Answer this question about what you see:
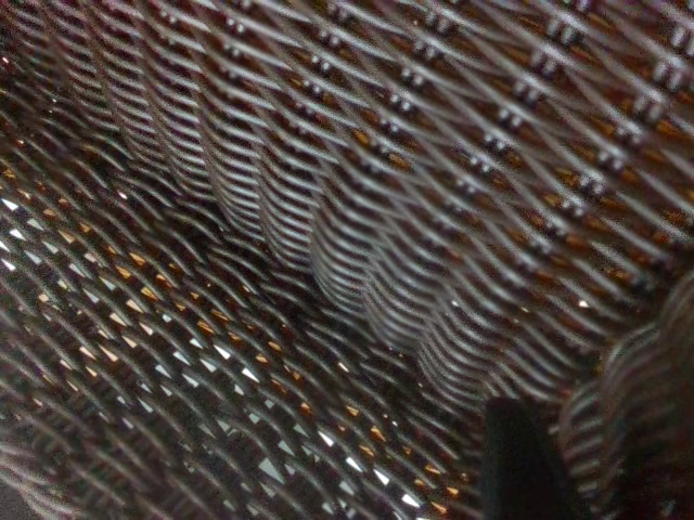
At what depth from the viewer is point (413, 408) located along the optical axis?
18.8cm
